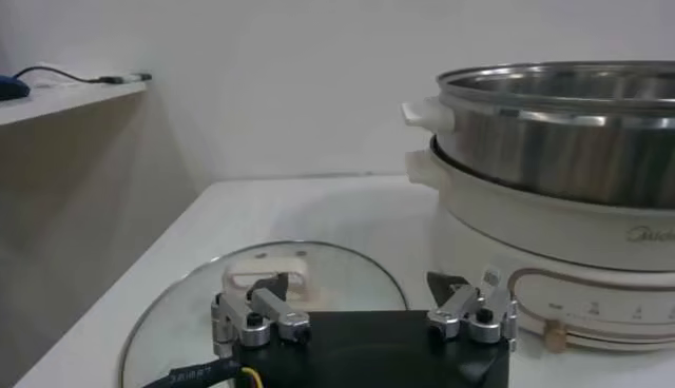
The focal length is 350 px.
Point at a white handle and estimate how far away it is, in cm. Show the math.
Pixel: (427, 115)
Edges: (404, 119), (452, 112)
Apparent size = sqrt((452 - 404)^2 + (119 - 112)^2) = 49 px
True size: about 4.5 cm
Depth = focal length * true size / apparent size = 350 * 4.5 / 49 = 32.1 cm
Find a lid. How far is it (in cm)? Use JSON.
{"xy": [339, 280], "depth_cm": 41.1}
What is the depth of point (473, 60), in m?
0.61
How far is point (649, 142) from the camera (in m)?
0.22
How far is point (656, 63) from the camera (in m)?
0.39
